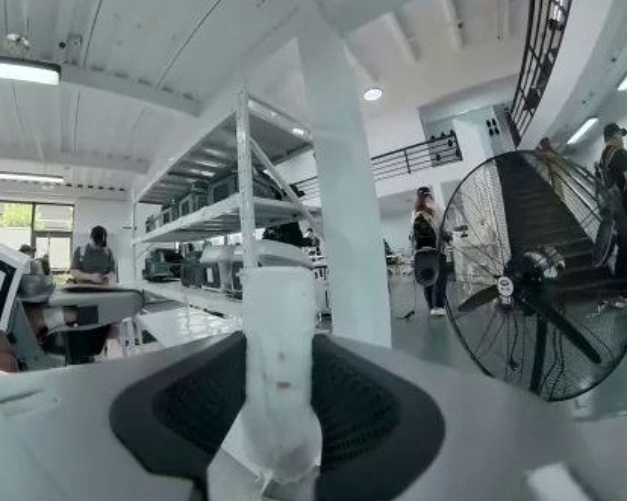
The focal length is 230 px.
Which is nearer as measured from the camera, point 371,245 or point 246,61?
point 371,245

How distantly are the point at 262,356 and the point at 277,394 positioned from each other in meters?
0.020

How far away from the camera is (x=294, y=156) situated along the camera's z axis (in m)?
1.349

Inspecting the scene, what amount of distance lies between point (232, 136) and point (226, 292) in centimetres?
78.4

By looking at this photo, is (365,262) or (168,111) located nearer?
(365,262)

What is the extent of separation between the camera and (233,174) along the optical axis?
963 mm

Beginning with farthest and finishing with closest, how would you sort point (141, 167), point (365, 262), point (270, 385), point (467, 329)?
1. point (141, 167)
2. point (467, 329)
3. point (365, 262)
4. point (270, 385)

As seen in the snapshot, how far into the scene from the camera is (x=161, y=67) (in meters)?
1.297

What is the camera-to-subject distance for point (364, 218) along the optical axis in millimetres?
1027

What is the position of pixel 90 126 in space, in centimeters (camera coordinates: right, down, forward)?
(-261.2, -141.5, 170.4)

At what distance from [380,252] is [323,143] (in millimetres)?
620

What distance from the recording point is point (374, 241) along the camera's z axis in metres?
1.101

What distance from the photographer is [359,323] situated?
1045 mm

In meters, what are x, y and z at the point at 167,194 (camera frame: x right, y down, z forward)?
(-1.298, -0.483, 1.749)

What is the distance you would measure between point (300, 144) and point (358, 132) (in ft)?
1.173

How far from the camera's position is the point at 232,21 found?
3.500ft

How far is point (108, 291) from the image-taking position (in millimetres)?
194

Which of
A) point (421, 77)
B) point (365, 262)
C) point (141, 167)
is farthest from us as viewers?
point (421, 77)

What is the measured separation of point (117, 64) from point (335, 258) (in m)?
2.273

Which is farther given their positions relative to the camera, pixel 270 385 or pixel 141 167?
pixel 141 167

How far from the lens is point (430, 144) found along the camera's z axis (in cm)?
510.3

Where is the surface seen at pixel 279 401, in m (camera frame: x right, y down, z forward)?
(-0.014, 0.071, 0.097)
